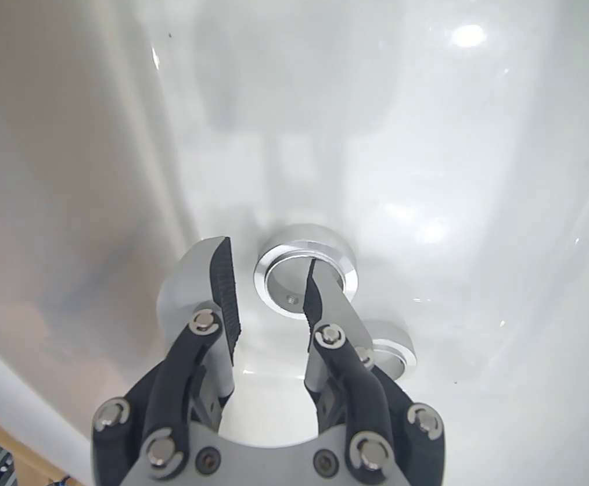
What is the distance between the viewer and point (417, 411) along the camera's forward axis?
0.239ft

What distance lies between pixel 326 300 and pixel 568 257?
11.9 cm

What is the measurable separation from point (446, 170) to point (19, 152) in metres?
0.138

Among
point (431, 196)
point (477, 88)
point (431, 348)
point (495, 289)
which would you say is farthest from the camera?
point (431, 348)

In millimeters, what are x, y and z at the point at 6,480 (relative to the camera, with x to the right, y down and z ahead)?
(-3183, 2611, 2277)

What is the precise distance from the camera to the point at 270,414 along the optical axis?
22.1 centimetres

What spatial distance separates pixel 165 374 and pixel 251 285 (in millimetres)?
83

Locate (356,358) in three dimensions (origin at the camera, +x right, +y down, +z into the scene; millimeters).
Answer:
(19, 35, 82)

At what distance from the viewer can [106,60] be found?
0.087m

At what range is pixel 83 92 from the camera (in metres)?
0.079

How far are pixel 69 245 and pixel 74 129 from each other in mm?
34

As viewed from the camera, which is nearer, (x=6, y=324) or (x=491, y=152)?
(x=6, y=324)

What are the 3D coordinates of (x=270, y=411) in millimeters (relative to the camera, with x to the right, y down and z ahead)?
(-19, 140, 219)

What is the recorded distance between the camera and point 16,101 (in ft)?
0.188

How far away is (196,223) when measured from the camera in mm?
131

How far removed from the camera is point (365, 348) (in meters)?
0.088

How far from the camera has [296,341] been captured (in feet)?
0.573

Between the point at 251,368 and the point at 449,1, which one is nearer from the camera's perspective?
the point at 449,1

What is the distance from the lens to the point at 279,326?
0.550ft

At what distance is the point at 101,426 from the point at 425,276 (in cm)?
14.4

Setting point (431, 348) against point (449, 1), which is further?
point (431, 348)

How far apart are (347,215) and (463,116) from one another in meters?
0.055

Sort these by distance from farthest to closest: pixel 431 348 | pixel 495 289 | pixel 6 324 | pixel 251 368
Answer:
pixel 251 368
pixel 431 348
pixel 495 289
pixel 6 324
